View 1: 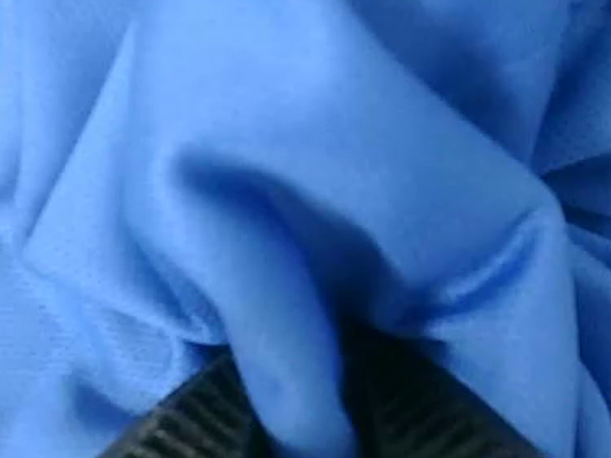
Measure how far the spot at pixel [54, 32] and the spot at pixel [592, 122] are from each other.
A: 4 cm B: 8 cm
B
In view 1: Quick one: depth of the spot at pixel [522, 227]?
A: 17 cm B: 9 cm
B
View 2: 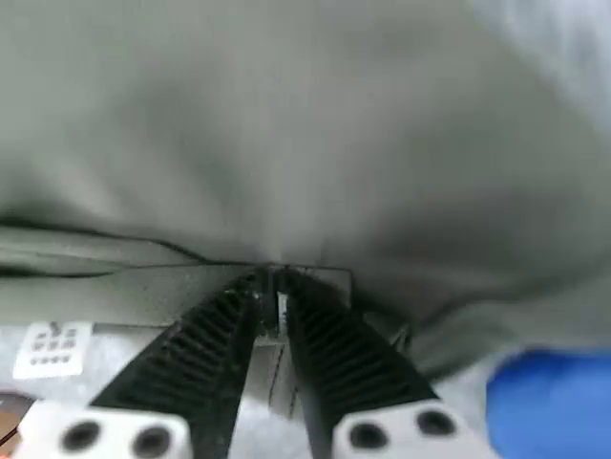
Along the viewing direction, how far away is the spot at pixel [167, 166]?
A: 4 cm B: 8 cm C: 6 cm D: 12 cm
D
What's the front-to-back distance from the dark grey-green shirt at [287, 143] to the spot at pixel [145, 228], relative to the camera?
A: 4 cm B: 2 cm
B
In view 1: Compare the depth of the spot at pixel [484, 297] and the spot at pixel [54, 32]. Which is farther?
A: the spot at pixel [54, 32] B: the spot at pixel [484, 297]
A
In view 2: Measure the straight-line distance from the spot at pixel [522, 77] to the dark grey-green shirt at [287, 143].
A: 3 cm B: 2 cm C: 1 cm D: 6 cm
D
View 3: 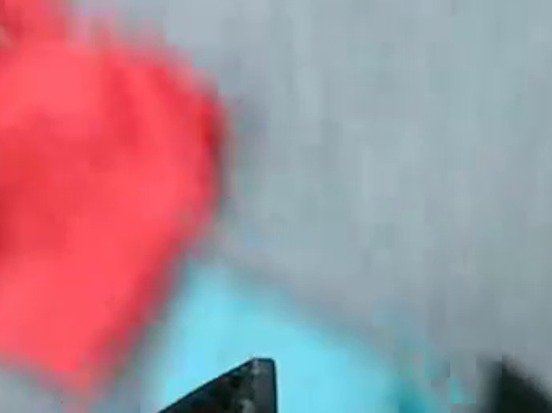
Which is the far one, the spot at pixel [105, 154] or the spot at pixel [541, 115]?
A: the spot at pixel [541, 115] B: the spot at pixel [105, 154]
A
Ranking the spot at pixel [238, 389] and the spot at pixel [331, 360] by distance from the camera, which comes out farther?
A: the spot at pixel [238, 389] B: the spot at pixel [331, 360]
B
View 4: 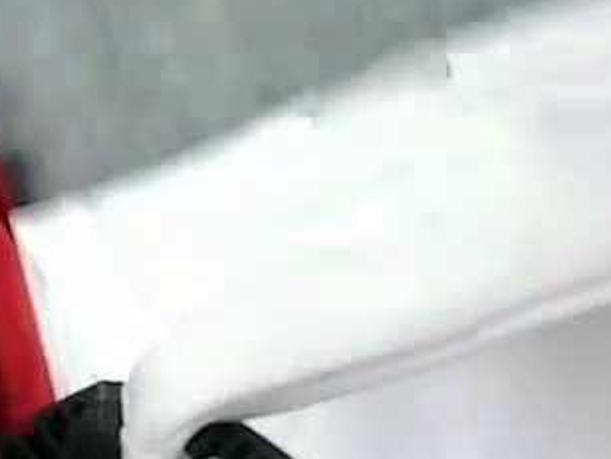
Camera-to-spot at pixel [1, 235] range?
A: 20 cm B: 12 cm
A
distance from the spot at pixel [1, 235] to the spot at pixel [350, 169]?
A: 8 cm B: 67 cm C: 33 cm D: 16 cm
A
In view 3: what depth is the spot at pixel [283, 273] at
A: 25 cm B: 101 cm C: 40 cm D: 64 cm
A
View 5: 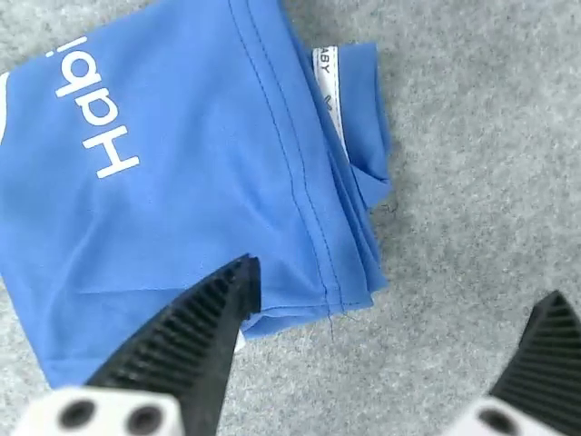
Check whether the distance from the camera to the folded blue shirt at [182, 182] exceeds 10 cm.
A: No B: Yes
B
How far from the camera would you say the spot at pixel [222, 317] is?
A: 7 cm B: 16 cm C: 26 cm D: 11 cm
D
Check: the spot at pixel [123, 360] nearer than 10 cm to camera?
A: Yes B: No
A
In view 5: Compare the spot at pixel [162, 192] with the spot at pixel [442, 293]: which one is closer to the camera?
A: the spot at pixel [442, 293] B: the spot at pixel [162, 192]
B
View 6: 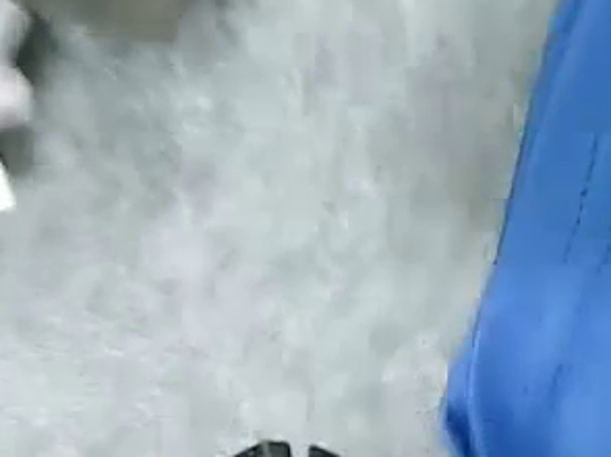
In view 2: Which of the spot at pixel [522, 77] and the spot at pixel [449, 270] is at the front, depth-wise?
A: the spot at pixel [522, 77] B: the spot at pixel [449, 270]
A
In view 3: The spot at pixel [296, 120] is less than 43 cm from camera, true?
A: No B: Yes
B
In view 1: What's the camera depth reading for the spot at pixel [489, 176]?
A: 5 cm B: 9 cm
B
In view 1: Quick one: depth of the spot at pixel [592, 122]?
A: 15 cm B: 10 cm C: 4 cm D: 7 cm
B
